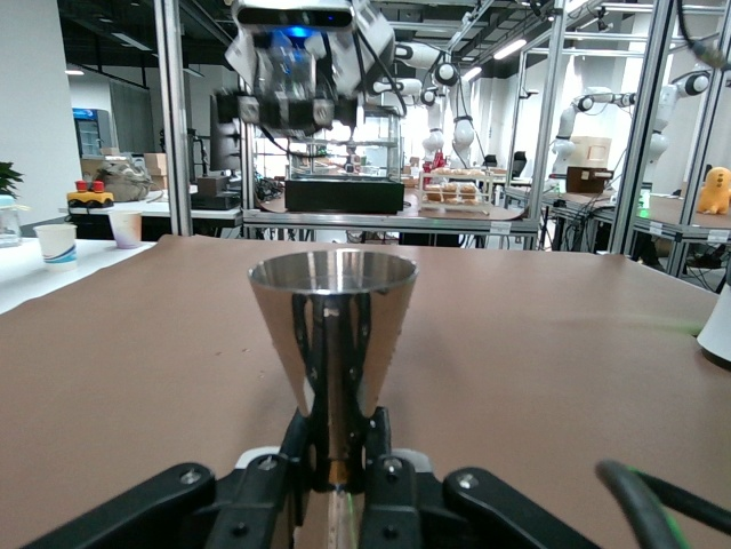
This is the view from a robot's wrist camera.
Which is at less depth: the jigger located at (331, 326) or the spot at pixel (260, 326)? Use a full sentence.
In the depth comparison of the jigger located at (331, 326) and the spot at pixel (260, 326), the closer one is the jigger located at (331, 326).
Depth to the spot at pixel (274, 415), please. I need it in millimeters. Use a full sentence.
The distance between the lens and the spot at pixel (274, 415) is 406 mm.
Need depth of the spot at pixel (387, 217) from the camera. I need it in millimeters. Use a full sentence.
The camera sees the spot at pixel (387, 217) at a depth of 1752 mm.
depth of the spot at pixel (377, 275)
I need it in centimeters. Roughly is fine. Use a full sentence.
Measured from the camera, the spot at pixel (377, 275) is 14 cm away.
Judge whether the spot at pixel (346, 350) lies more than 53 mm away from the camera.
yes
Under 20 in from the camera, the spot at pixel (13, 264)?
no
